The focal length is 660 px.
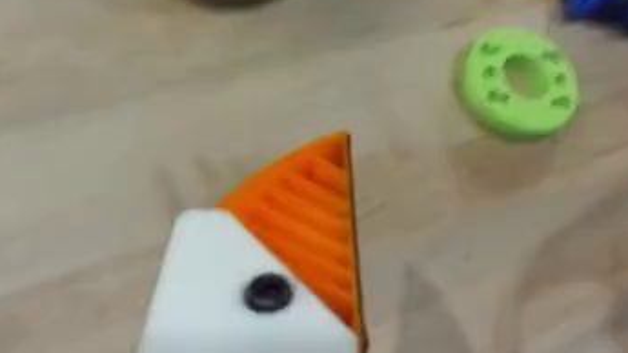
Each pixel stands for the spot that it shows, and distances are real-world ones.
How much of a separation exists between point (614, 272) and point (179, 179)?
29.9cm

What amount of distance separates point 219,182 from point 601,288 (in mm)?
265

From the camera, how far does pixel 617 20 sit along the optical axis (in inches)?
20.90

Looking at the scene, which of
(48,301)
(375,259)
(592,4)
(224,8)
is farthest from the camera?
(592,4)

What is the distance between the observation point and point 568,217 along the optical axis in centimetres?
45.9

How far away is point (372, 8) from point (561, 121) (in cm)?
16.1

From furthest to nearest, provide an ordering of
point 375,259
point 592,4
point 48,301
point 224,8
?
point 592,4
point 224,8
point 375,259
point 48,301

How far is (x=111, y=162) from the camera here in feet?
1.320

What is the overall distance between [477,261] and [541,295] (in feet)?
0.158

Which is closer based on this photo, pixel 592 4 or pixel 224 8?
pixel 224 8

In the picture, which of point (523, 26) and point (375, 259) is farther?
point (523, 26)

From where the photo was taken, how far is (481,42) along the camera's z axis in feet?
1.552

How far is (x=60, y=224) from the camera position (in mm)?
383

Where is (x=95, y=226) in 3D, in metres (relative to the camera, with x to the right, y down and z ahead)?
(-0.123, 0.028, 0.387)

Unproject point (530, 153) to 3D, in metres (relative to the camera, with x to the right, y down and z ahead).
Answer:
(0.157, -0.016, 0.471)

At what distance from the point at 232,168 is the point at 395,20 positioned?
0.570ft

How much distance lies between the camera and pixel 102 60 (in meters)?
0.425

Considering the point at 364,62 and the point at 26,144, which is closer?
the point at 26,144

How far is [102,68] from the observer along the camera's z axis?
0.424 m

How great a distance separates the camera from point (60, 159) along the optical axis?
0.397m

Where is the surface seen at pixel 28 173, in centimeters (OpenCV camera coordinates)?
(-16.2, -0.2, 39.0)

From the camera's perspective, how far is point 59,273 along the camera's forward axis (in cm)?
37.4

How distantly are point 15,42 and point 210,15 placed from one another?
122mm
